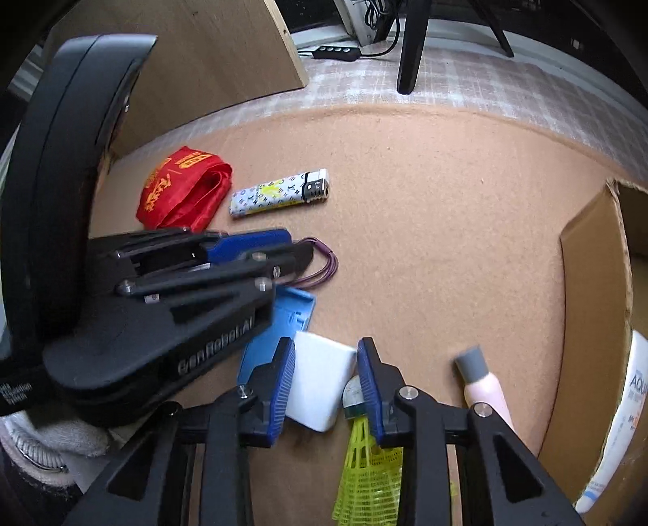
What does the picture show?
A black robot gripper with blue-tipped fingers reaches over a brown surface with a white item, a yellow-green shuttlecock, a lighter, a red bundle and a cardboard box.
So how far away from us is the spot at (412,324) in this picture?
It's 4.7 in away.
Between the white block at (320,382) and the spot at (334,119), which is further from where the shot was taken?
The more distant is the spot at (334,119).
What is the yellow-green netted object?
A badminton shuttlecock
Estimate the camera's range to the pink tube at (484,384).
Somewhere near 3.5 in.
